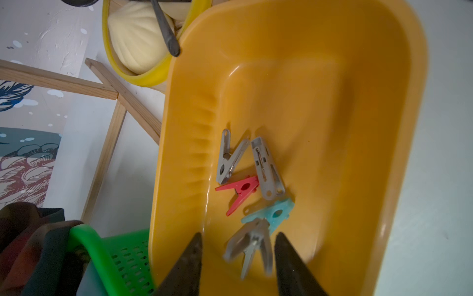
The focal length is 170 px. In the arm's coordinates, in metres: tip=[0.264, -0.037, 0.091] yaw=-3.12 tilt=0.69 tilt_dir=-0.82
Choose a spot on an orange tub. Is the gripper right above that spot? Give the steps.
Orange tub: pixel (332, 102)
Spot straight below the gripper: (273, 207)
Error right in the image ≈ 0.049 m
Error up in the image ≈ 0.088 m
Image right, in the arm's axes = (cos(yaw), sin(yaw)) = (cos(-3.12), sin(-3.12)) = (-1.000, -0.022)
Image up, in the arm's axes = (-sin(yaw), cos(yaw)) = (0.022, -1.000)
Move = error right × image right + error up × image up = 0.049 × (-1.000, -0.022) + 0.088 × (0.022, -1.000) = (-0.047, -0.089) m
New position = tip + move = (0.264, -0.037) + (-0.047, -0.089) = (0.217, -0.126) m
Length of the move = √((-0.047)² + (-0.089)²) = 0.101 m
Lined up (within 0.02 m)? 0.101 ≥ 0.02, so no
